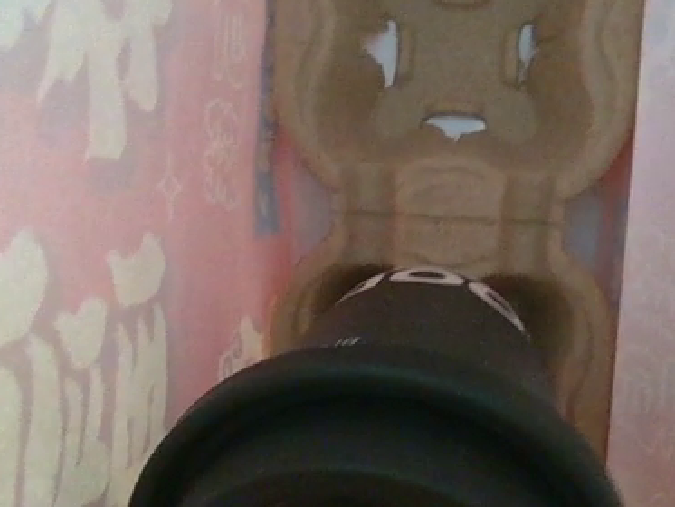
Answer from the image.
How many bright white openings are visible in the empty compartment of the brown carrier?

Three bright white openings are visible in the empty compartment.

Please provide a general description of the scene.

A dark, lidded cup with pale lettering stands in one compartment of a brown molded pulp carrier, while the other visible compartment is empty. Pink surfaces lie on both sides, and the one on the left bears large cream-coloured shapes.

what depth is point (399, 207) at
A rough figure will do.

~21 cm

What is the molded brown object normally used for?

It is normally used to hold drinks upright while they are being carried.

In this picture, how far from the camera is the takeout coffee at (402, 399)? A rough figure will do.

~11 cm

